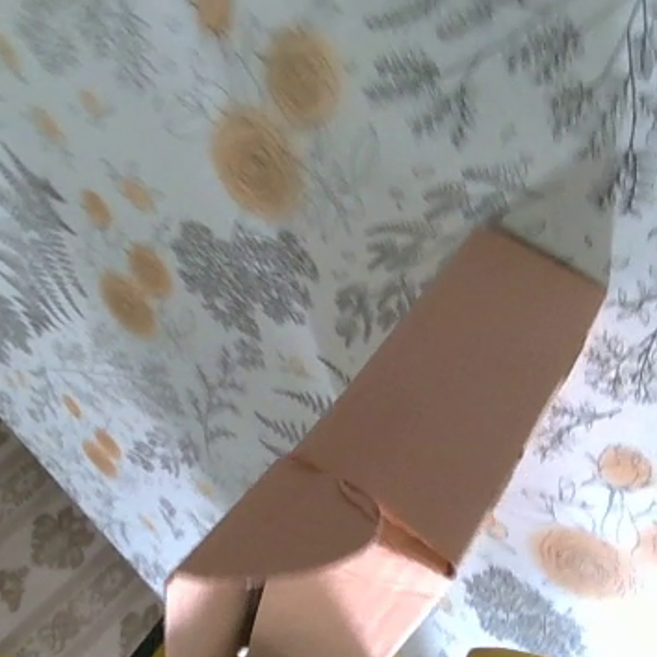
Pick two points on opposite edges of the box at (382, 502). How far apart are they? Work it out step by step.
Actual span ≈ 4.1 cm
Edge pixels: (307, 436), (455, 566)
Apparent span = sqrt((455 - 307)^2 + (566 - 436)^2) = 197 px
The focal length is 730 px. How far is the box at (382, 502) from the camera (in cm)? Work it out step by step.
Depth = focal length * actual span / apparent span = 730 * 4.1 / 197 = 15.2 cm
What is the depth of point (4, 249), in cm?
45.4
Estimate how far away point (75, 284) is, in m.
0.417
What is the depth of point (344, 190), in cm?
24.0
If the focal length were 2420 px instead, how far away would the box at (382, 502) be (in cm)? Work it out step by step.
Depth = focal length * actual span / apparent span = 2420 * 4.1 / 197 = 50.4 cm
